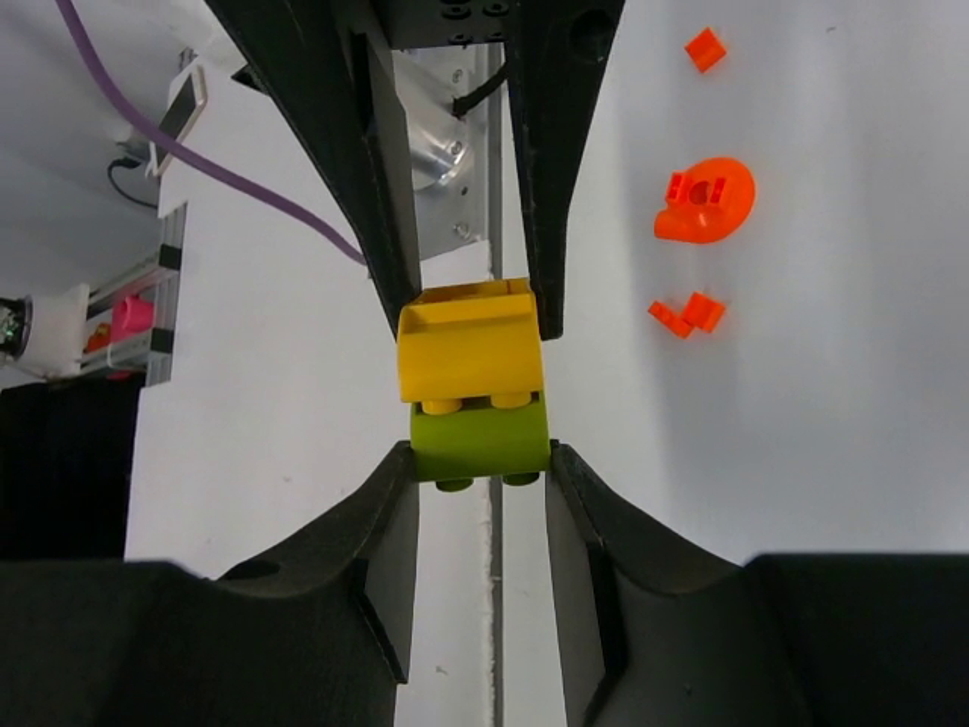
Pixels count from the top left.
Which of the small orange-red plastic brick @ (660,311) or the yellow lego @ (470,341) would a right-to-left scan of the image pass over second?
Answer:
the yellow lego
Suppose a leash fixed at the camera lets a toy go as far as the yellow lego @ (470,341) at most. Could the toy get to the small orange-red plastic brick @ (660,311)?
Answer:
no
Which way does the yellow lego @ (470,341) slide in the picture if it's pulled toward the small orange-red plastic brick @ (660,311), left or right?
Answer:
right
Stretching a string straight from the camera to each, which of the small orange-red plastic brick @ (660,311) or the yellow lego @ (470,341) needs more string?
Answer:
the small orange-red plastic brick
